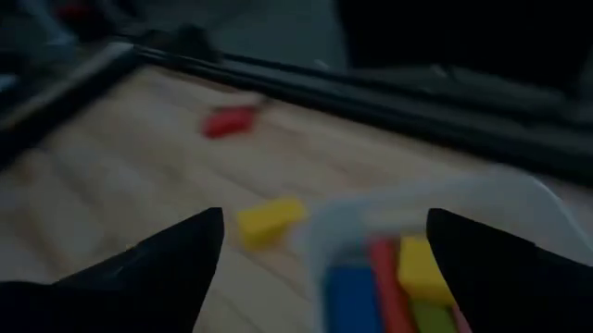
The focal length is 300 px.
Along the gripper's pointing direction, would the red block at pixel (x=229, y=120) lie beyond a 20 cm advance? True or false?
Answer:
true
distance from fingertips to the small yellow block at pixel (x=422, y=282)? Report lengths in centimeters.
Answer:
roughly 10.0 cm
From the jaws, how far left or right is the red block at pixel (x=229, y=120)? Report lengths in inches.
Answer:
Probably 3.9 in left.
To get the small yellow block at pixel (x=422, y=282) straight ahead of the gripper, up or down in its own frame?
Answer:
Move the gripper down.
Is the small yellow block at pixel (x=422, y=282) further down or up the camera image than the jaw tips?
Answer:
In the camera image, the small yellow block at pixel (x=422, y=282) appears further down.
